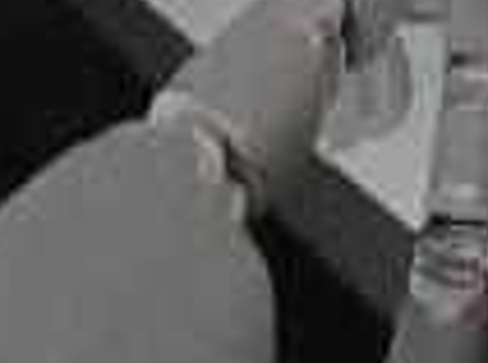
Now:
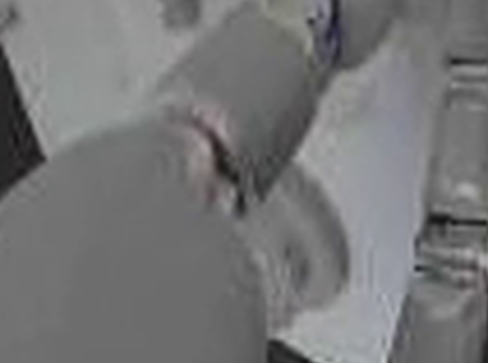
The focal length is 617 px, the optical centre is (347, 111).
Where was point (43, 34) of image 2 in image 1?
out of view
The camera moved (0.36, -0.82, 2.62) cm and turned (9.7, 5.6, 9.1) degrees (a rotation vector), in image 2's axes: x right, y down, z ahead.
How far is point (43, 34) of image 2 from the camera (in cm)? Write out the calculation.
Same point in image 1: out of view, so can't triangulate
Estimated depth ≈ 29.1 cm
